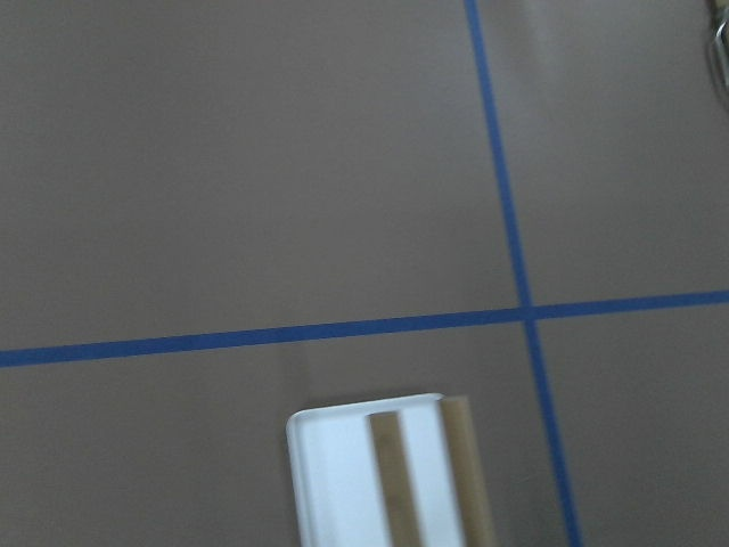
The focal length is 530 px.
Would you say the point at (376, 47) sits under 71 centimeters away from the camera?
Yep
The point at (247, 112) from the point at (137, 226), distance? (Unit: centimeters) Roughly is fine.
11
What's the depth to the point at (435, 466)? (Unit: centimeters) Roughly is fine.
35
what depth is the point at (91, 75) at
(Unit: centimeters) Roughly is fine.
37
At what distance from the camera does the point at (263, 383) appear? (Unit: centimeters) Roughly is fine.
35
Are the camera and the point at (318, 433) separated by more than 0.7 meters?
Nope
